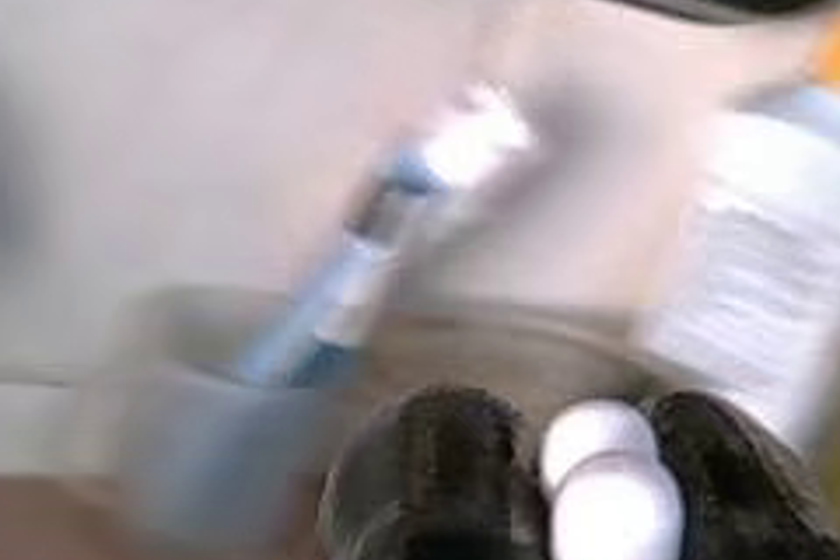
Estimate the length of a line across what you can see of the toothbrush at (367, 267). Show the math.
Real size ≈ 11.8 cm
Opposite edges: (265, 386), (512, 100)
Size in the image = √((512 − 265)² + (386 − 100)²) = 378 px
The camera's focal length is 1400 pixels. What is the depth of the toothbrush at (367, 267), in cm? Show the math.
Distance from the camera = focal length × real size ÷ size in the image = 1400 × 11.8 ÷ 378 = 43.7 cm
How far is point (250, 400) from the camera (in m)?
0.439
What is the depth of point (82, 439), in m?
0.477
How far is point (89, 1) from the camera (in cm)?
42.3
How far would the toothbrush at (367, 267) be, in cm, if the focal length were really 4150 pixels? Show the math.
Distance from the camera = focal length × real size ÷ size in the image = 4150 × 11.8 ÷ 378 = 129.6 cm
